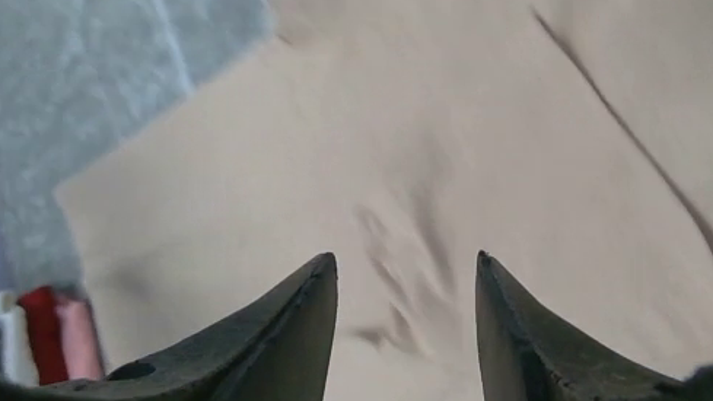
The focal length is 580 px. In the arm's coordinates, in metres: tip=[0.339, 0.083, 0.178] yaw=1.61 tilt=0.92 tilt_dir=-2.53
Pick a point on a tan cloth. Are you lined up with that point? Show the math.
Tan cloth: at (414, 127)
Going straight down, the gripper lands at: (611, 194)
Offset right in the image ≈ -0.117 m
Offset up in the image ≈ 0.031 m
Image right, in the arm's axes = (cos(yaw), sin(yaw)) = (cos(1.61), sin(1.61)) = (-0.039, 0.999)
Image up, in the arm's axes = (-sin(yaw), cos(yaw)) = (-0.999, -0.039)
Move = offset right · image right + offset up · image up = -0.117 · (-0.039, 0.999) + 0.031 · (-0.999, -0.039) = (-0.026, -0.118) m
Target = tip + move = (0.339, 0.083) + (-0.026, -0.118) = (0.313, -0.035) m
Length of the move = √((-0.026)² + (-0.118)²) = 0.121 m
Lined up (within 0.02 m)? 0.121 ≥ 0.02, so no
